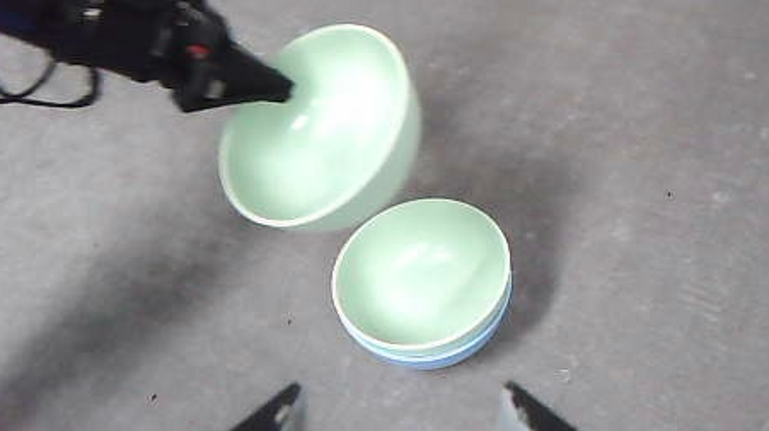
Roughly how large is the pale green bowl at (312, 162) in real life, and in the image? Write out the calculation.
True span ~ 14.9 cm
Opposite edges: (262, 222), (395, 47)
Apparent span = sqrt((395 - 262)**2 + (222 - 47)**2) = 220 px
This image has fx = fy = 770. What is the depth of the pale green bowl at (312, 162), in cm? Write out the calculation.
Distance from the camera = focal length * true span / apparent span = 770 * 14.9 / 220 = 52.1 cm
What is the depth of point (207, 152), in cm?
76.0
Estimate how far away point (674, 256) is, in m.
0.61
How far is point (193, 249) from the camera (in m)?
0.69
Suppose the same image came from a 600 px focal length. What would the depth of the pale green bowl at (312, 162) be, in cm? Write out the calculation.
Distance from the camera = focal length * true span / apparent span = 600 * 14.9 / 220 = 40.6 cm
